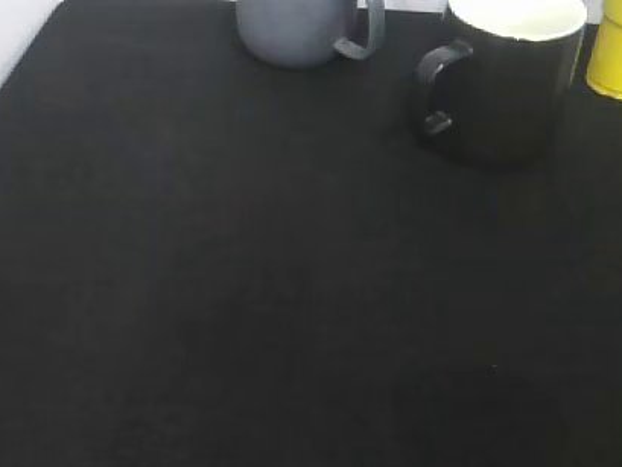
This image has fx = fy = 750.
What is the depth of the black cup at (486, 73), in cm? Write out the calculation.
Physical size ≈ 9.4 cm
Opposite edges: (420, 60), (566, 89)
Size in pixels = sqrt((566 - 420)^2 + (89 - 60)^2) = 149 px
Distance from the camera = focal length * physical size / size in pixels = 750 * 9.4 / 149 = 47.3 cm
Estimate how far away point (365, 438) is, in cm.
33.6
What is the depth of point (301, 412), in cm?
34.5
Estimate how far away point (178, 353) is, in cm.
36.9
